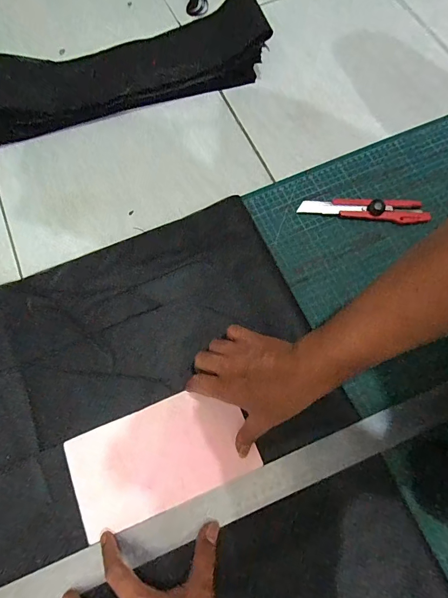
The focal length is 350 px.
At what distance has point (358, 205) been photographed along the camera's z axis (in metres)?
0.509

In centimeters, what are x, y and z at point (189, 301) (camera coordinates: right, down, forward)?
(-4.5, 0.3, 45.6)

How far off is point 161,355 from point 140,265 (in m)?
0.131

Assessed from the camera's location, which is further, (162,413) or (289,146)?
(289,146)

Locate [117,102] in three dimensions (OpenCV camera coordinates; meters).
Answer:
(-0.180, -0.331, 0.574)

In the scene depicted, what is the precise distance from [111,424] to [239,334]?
189 millimetres

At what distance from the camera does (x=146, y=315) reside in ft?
1.468

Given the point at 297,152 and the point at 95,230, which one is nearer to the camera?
the point at 95,230

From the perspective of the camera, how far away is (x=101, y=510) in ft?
1.285

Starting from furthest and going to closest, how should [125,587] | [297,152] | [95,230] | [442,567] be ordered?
[297,152]
[95,230]
[442,567]
[125,587]

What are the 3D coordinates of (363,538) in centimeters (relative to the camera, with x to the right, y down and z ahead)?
(15.4, 26.5, 39.6)

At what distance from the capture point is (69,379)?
43.6cm

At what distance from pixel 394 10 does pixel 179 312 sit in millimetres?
682

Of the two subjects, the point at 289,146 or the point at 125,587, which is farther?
the point at 289,146

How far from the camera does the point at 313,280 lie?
48.4 centimetres

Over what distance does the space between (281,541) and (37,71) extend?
2.448ft

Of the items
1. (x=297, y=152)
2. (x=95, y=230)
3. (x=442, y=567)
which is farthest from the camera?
(x=297, y=152)

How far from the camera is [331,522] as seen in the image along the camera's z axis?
1.303 ft

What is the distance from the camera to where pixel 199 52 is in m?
0.577

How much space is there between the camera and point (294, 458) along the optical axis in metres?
0.411

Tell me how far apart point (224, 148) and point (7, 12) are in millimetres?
509

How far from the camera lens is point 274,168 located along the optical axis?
54.8 cm

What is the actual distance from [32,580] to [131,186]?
50.4 cm
